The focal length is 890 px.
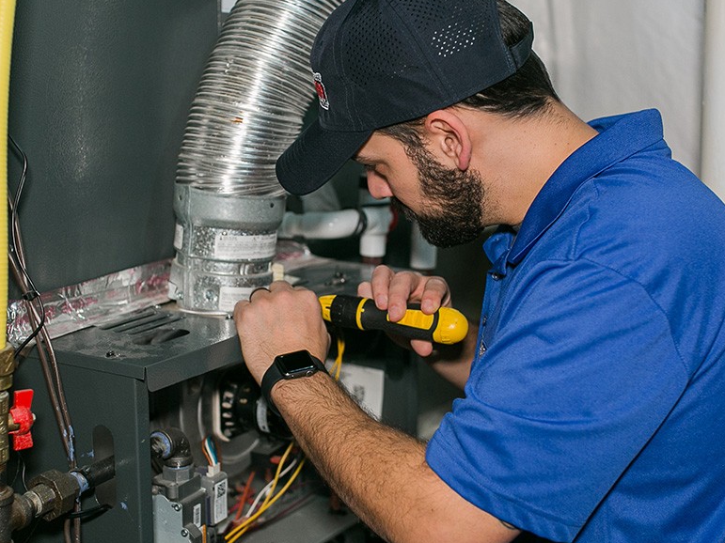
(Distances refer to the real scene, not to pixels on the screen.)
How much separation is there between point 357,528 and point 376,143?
29.4 inches

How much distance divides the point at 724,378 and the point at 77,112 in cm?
84

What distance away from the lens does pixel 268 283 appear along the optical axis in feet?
4.31

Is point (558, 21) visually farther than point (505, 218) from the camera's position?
Yes

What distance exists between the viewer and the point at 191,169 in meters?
1.23

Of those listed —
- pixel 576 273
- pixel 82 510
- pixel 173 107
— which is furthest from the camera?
pixel 173 107

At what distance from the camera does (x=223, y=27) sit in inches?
49.7

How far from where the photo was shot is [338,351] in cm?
142

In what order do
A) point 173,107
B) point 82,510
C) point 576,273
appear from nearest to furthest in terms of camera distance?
point 576,273 → point 82,510 → point 173,107

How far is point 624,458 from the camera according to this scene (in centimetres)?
86

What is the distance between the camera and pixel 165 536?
1.10 m

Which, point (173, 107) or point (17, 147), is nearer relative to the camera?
point (17, 147)

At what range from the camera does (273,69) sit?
3.97 ft

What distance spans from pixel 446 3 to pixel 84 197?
0.54 metres

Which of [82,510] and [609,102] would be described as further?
[609,102]

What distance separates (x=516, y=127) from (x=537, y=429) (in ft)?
1.21

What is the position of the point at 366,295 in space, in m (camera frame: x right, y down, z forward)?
(0.01, 0.04, 1.34)

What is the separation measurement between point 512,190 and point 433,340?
274 millimetres

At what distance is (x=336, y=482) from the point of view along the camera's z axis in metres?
1.00

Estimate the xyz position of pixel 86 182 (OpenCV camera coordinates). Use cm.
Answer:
(-37, -12, 119)

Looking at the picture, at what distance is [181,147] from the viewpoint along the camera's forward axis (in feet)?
4.24

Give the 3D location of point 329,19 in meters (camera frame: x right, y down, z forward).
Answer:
(-0.04, -0.30, 1.08)

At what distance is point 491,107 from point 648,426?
39cm
